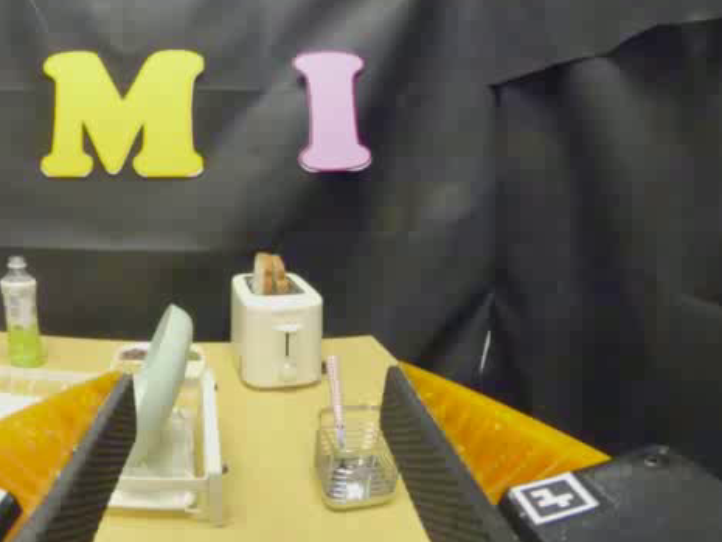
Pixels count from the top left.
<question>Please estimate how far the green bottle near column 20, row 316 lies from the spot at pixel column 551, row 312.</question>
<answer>around 100.6 centimeters</answer>
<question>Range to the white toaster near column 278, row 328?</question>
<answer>around 73.4 centimeters</answer>
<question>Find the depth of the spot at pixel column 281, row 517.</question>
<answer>around 43.8 centimeters</answer>
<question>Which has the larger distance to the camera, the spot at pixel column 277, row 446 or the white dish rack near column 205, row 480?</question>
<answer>the spot at pixel column 277, row 446</answer>
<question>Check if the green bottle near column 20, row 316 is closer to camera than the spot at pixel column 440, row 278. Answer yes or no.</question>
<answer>yes</answer>
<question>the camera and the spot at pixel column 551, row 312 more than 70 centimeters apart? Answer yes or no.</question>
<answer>yes</answer>
